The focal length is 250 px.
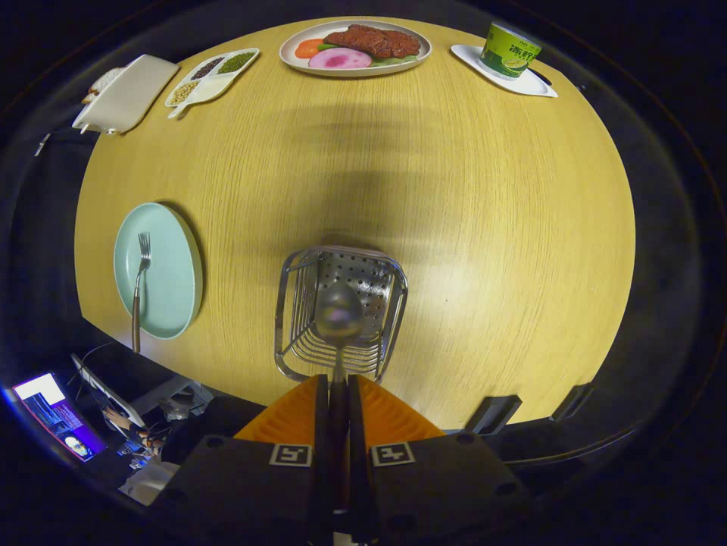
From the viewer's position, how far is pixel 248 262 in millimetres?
250

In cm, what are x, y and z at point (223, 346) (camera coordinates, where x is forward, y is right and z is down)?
(27.2, -17.9, 10.8)

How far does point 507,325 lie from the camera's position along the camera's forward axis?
0.769 feet

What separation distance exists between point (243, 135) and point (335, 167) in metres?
0.135

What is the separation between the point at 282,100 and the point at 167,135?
209 mm

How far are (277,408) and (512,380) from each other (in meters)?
0.287

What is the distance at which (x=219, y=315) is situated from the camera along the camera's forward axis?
0.265m

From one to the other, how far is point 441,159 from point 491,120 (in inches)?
3.99

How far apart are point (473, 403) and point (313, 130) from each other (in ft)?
1.356

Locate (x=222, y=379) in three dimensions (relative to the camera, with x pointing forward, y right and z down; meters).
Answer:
(0.283, -0.200, 0.175)

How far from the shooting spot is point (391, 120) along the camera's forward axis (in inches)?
8.43

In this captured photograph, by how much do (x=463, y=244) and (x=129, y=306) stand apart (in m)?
0.469

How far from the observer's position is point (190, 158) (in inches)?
9.41

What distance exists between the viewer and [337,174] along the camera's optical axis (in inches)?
8.96

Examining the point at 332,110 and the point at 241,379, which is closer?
the point at 332,110

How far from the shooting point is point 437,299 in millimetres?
237

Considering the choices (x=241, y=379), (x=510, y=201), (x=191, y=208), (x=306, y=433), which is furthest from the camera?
(x=241, y=379)

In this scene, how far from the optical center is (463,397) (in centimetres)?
25.3

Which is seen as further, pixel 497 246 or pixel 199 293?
pixel 199 293

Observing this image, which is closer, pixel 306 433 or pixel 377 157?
pixel 306 433

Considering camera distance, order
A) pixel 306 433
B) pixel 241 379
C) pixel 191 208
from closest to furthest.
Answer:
pixel 306 433
pixel 191 208
pixel 241 379

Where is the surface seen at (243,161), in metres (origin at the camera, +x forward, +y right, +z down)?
(0.234, -0.133, -0.149)

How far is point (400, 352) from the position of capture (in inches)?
9.82
